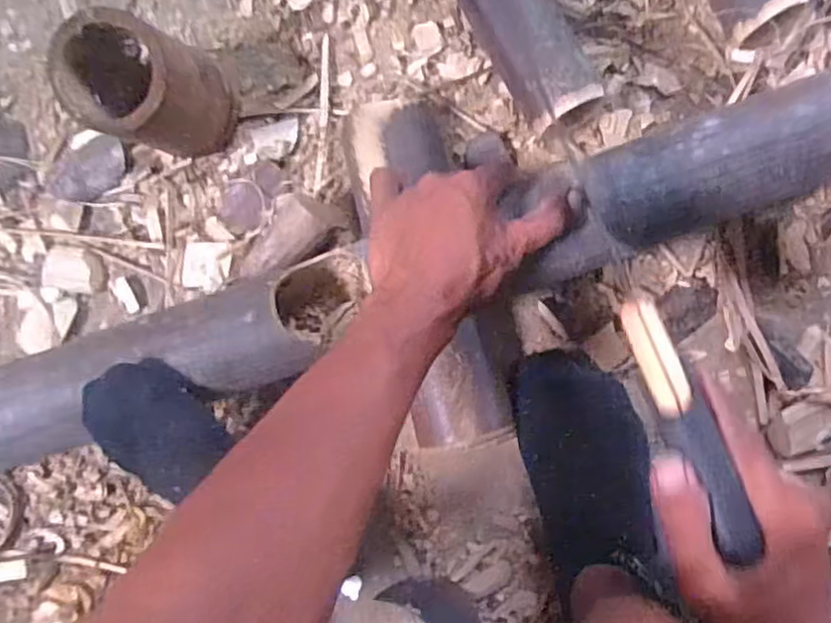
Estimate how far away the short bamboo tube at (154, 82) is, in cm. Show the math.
Edge pixels: (47, 49), (237, 121)
True span: about 15.9 cm
Apparent span = sqrt((237 - 47)^2 + (121 - 49)^2) = 203 px
Focal length: about 670 px
Distance from the camera = focal length * true span / apparent span = 670 * 15.9 / 203 = 52.5 cm
